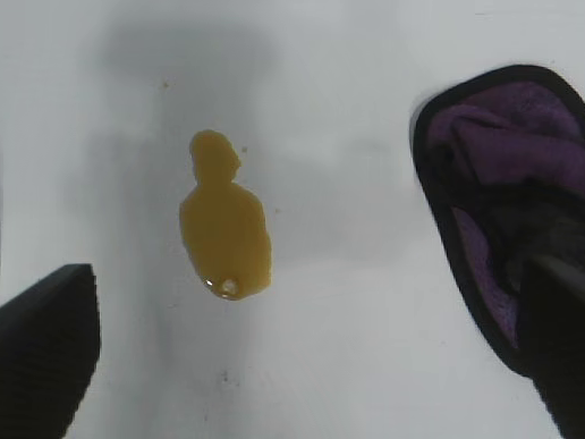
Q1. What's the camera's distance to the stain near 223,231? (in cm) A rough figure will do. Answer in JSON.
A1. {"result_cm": 29}

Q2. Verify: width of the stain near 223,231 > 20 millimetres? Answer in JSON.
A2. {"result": true}

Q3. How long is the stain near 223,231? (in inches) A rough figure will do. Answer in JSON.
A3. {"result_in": 3}

